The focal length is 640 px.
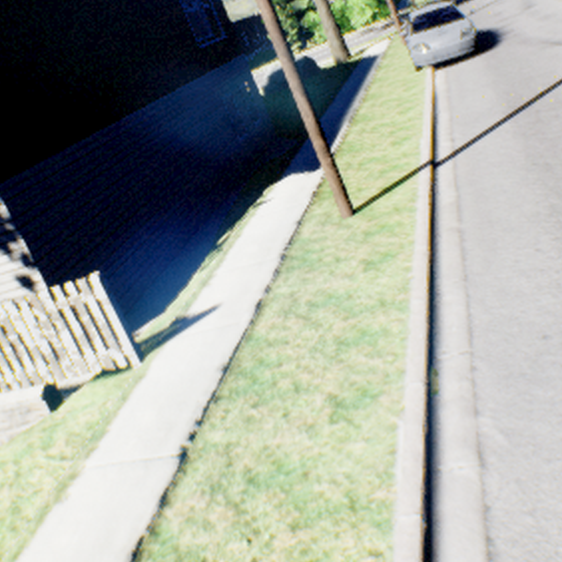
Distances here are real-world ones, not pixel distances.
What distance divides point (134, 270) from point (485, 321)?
8.96 m

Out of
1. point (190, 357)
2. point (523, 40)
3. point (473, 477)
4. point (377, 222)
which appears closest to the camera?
point (473, 477)

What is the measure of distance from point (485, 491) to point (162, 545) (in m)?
2.29

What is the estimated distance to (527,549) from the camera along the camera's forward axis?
4.01 metres

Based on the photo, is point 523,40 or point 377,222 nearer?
point 377,222

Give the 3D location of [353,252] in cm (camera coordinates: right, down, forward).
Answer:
(92, -43, 842)

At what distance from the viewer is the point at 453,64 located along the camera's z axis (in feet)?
60.3

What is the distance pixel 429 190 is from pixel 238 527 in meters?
6.02

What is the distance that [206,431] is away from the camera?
6.05 metres

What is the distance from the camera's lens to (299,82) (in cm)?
886

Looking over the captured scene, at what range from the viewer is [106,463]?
245 inches

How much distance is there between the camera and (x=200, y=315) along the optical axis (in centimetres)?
850

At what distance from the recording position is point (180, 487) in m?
5.48

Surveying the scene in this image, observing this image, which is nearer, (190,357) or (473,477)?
(473,477)

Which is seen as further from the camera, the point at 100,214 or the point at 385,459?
the point at 100,214

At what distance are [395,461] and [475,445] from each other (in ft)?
1.88

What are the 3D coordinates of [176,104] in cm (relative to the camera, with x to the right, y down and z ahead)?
(-295, -496, 1705)

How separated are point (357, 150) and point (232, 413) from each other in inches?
325

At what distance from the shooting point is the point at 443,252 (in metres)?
7.72

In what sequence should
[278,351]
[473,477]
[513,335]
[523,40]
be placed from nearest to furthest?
[473,477], [513,335], [278,351], [523,40]

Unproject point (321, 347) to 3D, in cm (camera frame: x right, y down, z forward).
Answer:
(38, 61, 658)

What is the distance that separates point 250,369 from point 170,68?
12.8m

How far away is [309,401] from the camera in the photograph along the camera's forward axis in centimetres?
585
